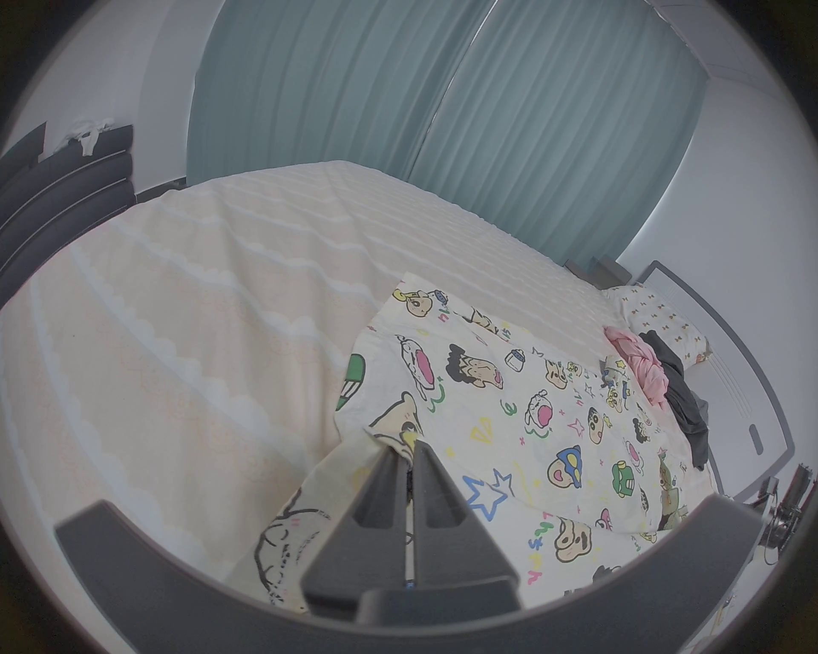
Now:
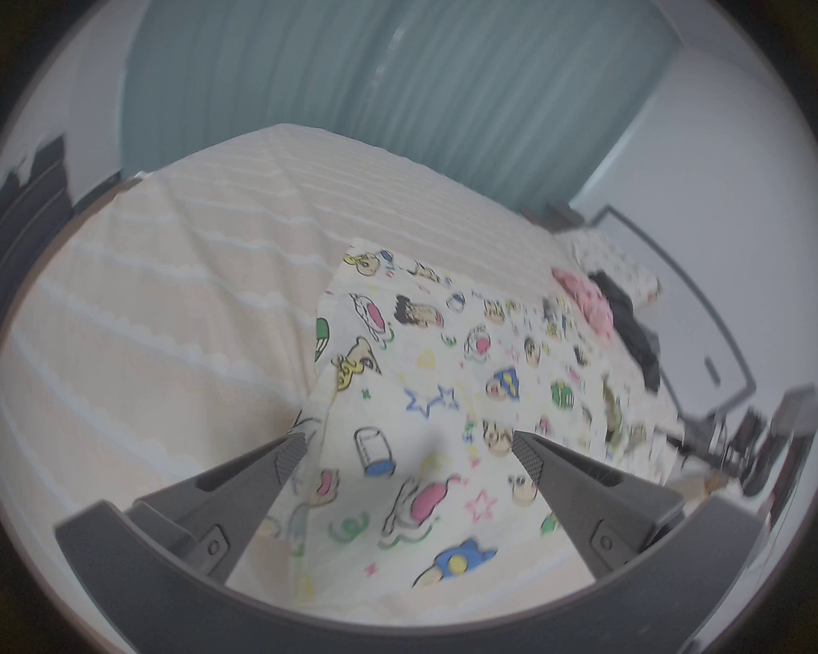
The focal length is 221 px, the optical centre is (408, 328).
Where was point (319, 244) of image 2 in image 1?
[367, 274]
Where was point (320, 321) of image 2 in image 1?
[354, 358]
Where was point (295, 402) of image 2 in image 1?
[300, 467]
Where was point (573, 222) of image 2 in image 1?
[620, 279]
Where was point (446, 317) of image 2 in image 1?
[505, 377]
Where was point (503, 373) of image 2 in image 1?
[568, 452]
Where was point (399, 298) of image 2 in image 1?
[452, 348]
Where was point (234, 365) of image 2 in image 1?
[234, 399]
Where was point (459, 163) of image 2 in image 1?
[509, 215]
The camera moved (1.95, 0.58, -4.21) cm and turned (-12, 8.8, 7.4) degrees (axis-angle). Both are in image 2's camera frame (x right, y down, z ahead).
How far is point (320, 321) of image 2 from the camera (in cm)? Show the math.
In image 1: (354, 358)
Lens distortion: small
With the camera's turn undone = (354, 358) rotated by (12, -8.8, -7.4) degrees = (319, 321)
Parallax in x = 319 - 320 = -1 px, too small to triangulate
Depth ~ 18.4 cm
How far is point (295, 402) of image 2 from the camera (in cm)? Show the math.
In image 1: (300, 467)
Lens distortion: too large to triangulate
Depth ~ 14.0 cm
